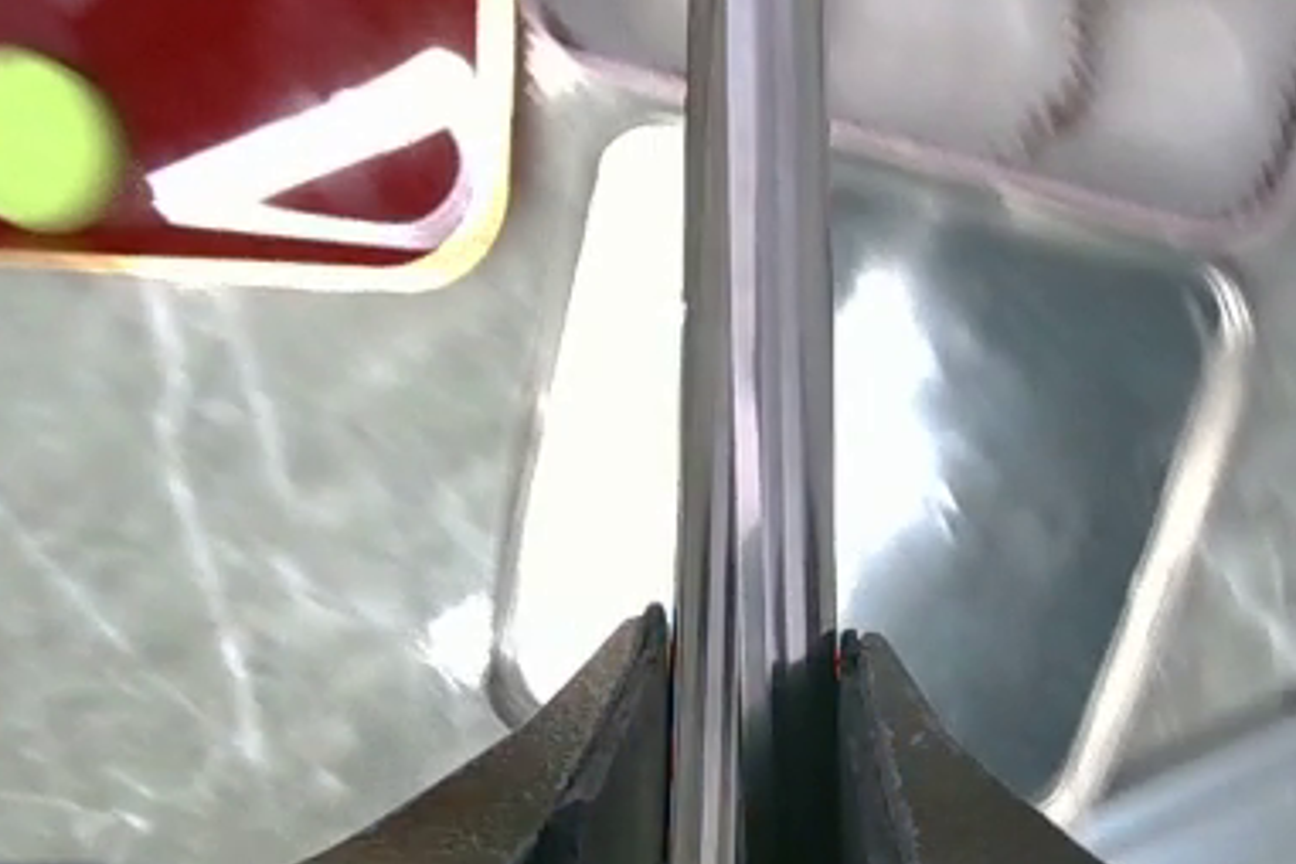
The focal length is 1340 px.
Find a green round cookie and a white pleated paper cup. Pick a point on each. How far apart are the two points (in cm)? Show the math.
Green round cookie: at (28, 130), depth ≈ 34.3 cm
White pleated paper cup: at (1202, 42), depth ≈ 32.5 cm
Difference in the image plane ≈ 30.0 cm
Depth difference = 34.3 - 32.5 = 1.8 cm
Total distance = sqrt(difference in the image plane^2 + depth difference^2) = sqrt(30.0^2 + 1.8^2) = 30.1 cm
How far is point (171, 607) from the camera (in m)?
0.394
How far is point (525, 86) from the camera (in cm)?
35.0
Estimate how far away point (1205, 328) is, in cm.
36.7
